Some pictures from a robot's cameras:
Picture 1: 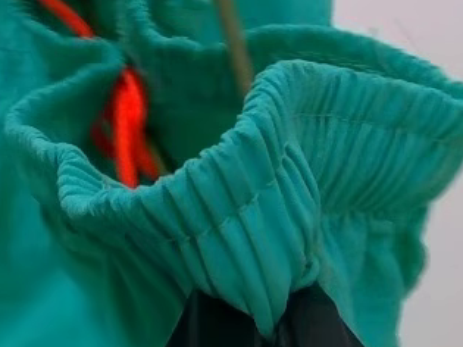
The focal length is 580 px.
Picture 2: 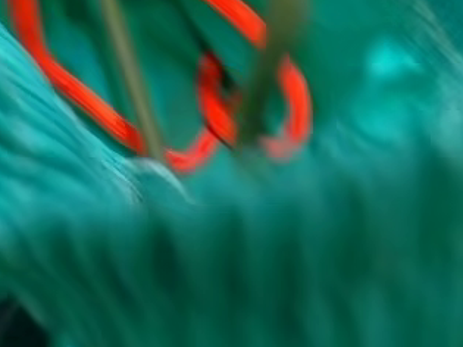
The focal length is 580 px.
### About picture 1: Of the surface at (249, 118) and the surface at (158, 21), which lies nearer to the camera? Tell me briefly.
The surface at (249, 118).

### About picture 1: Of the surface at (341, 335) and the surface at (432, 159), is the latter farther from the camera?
Yes

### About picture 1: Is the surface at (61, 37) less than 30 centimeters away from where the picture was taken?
Yes

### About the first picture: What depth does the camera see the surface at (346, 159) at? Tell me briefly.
10.9 centimeters from the camera.

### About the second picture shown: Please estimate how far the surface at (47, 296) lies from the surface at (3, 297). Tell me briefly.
approx 0.6 centimeters

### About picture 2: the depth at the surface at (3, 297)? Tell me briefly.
7.1 centimeters.

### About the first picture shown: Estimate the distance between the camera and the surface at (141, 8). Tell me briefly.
14.5 centimeters from the camera.

